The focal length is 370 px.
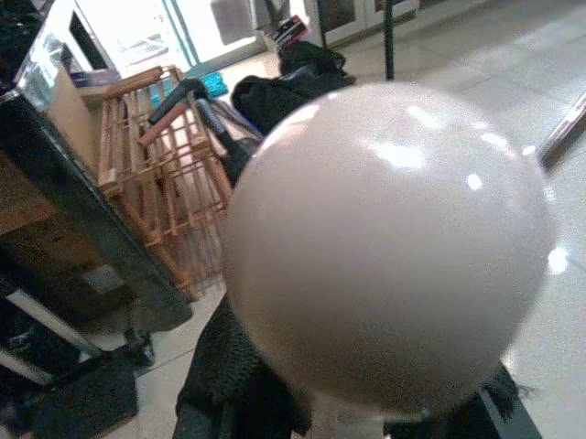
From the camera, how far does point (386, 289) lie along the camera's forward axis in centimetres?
4.8

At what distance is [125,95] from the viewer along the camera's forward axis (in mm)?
1088

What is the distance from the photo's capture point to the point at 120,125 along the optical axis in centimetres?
96.2

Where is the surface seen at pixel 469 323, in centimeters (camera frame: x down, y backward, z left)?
(1.4, -5.0, -2.3)

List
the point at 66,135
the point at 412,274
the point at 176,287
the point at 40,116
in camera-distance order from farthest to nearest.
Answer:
the point at 176,287
the point at 66,135
the point at 40,116
the point at 412,274

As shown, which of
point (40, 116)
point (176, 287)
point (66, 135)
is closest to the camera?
point (40, 116)

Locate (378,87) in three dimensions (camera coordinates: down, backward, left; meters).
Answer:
(-0.021, -0.061, -0.013)

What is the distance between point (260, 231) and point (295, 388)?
2.7 centimetres

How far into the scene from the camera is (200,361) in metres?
0.07

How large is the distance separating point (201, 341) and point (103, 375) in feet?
3.33

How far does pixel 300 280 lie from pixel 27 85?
78.6 centimetres

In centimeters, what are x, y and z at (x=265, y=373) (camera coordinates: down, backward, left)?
(2.6, -6.2, 0.5)

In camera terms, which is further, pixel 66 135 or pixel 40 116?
pixel 66 135

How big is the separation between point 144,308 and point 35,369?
301 mm

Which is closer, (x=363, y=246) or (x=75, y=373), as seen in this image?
(x=363, y=246)

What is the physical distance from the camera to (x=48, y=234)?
35.09 inches

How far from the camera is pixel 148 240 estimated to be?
88.5cm

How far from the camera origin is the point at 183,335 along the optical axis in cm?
100.3

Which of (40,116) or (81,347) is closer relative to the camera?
(40,116)

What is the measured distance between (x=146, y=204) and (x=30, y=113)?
40.0 cm

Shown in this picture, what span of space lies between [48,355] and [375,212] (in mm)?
1109

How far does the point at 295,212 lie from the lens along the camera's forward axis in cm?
5.2

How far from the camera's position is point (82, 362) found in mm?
906
